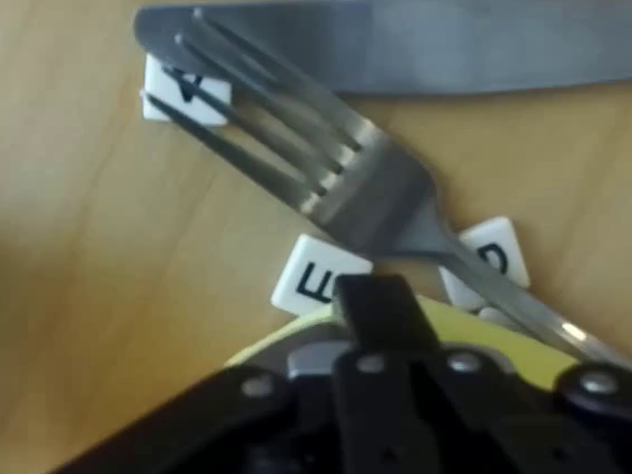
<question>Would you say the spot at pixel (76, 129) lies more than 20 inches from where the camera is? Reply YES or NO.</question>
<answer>NO.</answer>
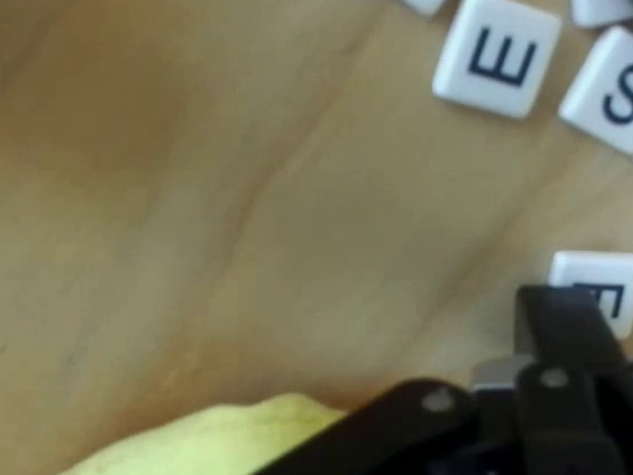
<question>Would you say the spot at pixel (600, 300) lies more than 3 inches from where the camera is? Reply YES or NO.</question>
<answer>YES.</answer>
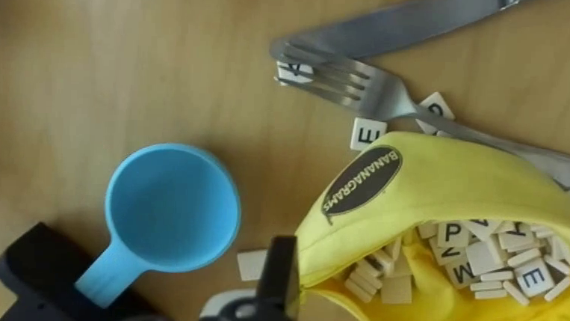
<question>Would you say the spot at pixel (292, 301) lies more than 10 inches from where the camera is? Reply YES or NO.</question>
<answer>NO.</answer>
